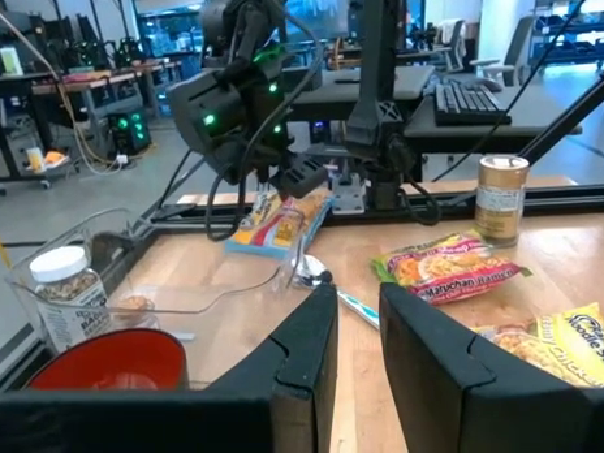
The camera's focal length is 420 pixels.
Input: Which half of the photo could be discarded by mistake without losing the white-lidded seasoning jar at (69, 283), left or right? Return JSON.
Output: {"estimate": "right"}
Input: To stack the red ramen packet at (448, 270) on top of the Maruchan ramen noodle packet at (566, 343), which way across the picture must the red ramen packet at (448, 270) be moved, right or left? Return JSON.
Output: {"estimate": "right"}
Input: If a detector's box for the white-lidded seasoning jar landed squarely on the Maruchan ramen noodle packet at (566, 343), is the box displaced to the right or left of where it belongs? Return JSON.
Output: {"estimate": "right"}
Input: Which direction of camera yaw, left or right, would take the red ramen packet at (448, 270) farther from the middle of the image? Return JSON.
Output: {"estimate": "left"}
